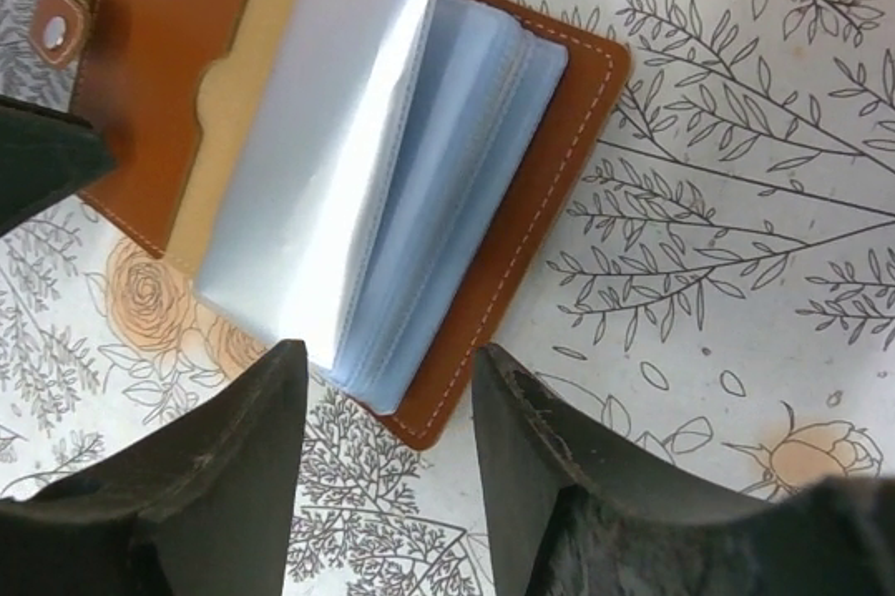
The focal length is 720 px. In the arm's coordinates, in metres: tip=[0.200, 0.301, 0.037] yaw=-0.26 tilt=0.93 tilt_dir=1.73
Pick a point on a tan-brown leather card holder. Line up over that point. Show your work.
Tan-brown leather card holder: pixel (171, 27)
Going straight down, the gripper lands at: (442, 342)
Gap right in the image ≈ -0.082 m
Gap up in the image ≈ 0.085 m
Image right, in the arm's axes = (cos(yaw), sin(yaw)) = (cos(-0.26), sin(-0.26)) = (0.966, -0.257)
Image up, in the arm's axes = (-sin(yaw), cos(yaw)) = (0.257, 0.966)
Move = gap right · image right + gap up · image up = -0.082 · (0.966, -0.257) + 0.085 · (0.257, 0.966) = (-0.057, 0.103) m
Goal = tip + move = (0.200, 0.301) + (-0.057, 0.103) = (0.143, 0.404) m
Distance to move = √((-0.057)² + 0.103²) = 0.118 m
Lined up already (within 0.02 m)? 0.118 ≥ 0.02, so no
